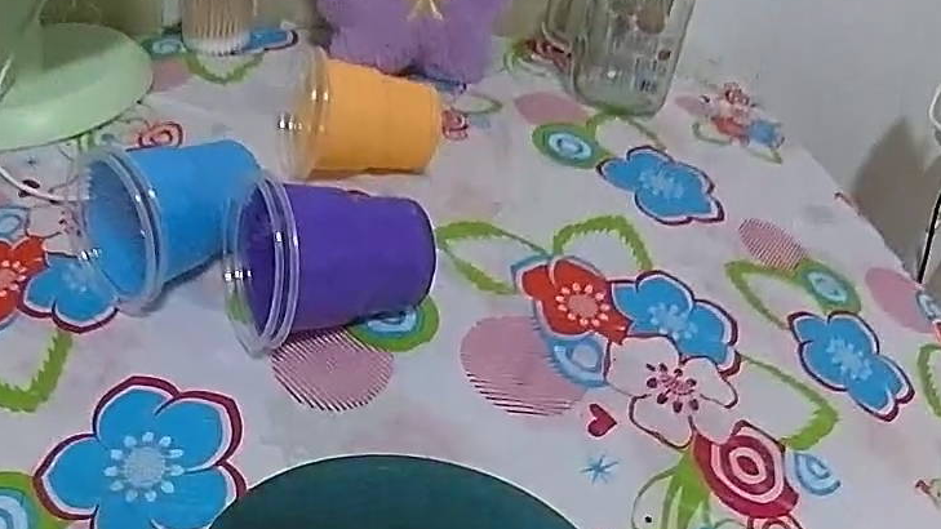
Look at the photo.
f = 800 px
Query: If the camera image were flipped horizontally, on which side of the blue cup at pixel (155, 209) would the orange cup at pixel (349, 116) appear, right or left?
Result: Left
Query: In the camera image, which way should you move to go from the blue cup at pixel (155, 209) toward the orange cup at pixel (349, 116), right or left?
Result: Right
